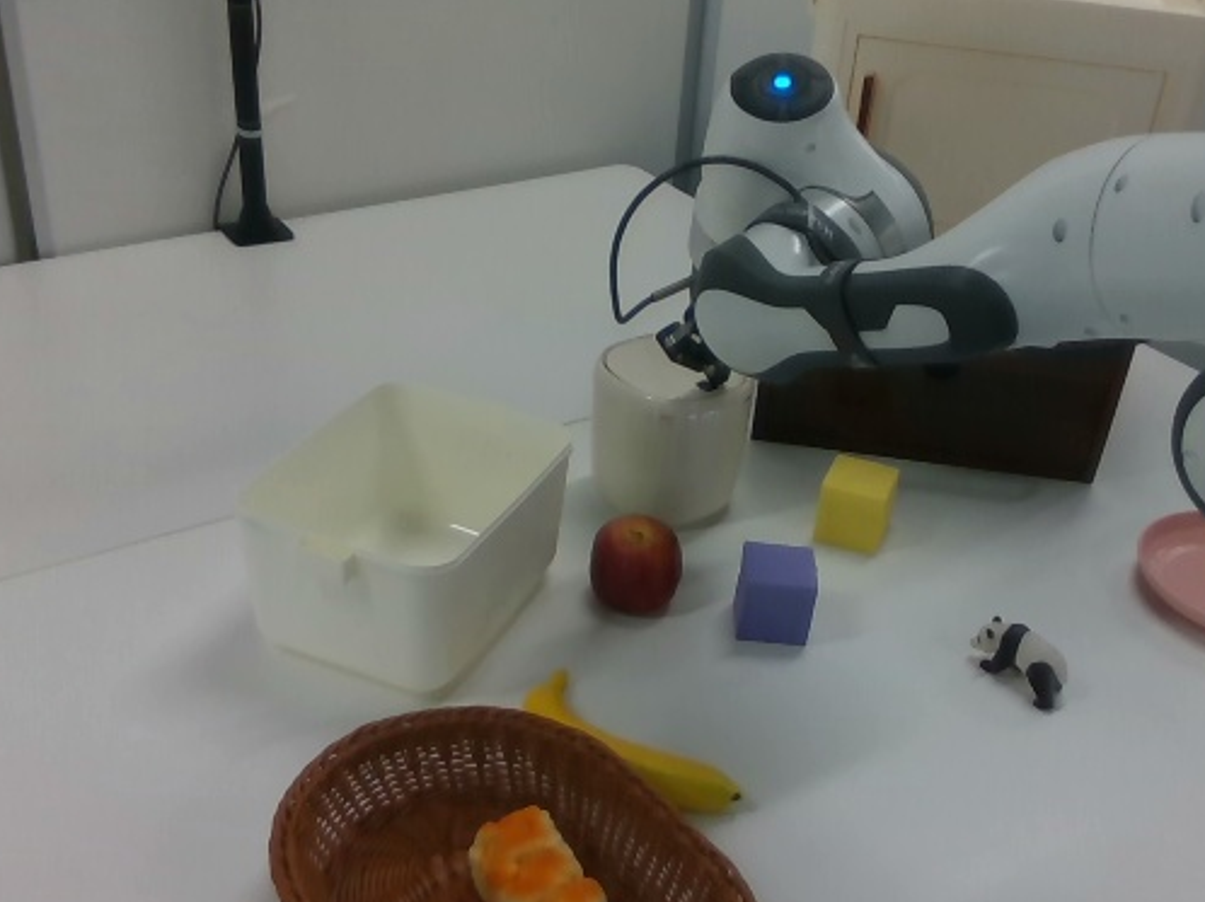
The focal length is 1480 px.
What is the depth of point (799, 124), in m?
0.962
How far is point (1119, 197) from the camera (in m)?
0.763
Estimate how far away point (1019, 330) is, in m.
0.830
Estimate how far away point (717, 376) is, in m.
1.277
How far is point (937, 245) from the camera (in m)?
0.846
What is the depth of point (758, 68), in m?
0.985
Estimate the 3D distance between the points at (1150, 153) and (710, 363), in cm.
53.9
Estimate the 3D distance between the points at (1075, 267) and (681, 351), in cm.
45.8
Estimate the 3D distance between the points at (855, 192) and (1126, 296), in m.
0.255
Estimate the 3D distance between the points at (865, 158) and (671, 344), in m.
0.269
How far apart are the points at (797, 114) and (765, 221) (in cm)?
7.1
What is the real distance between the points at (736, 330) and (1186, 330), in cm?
29.6
